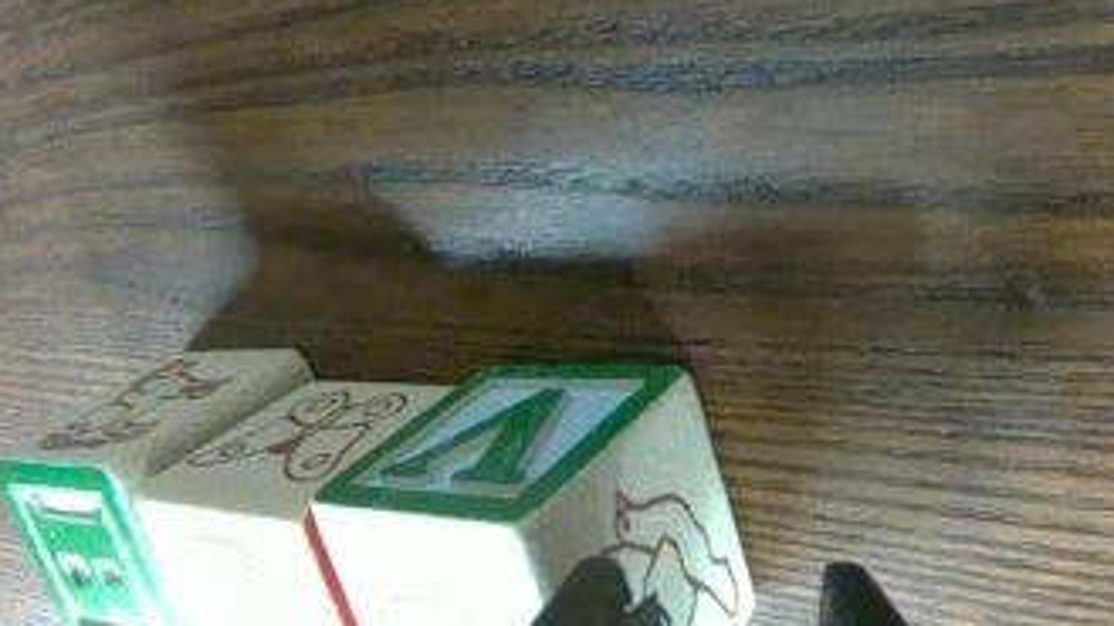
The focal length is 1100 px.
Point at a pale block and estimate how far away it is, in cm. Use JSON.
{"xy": [72, 485], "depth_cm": 13.1}
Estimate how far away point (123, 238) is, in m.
0.163
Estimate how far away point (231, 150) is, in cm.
14.3
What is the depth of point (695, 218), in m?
0.110
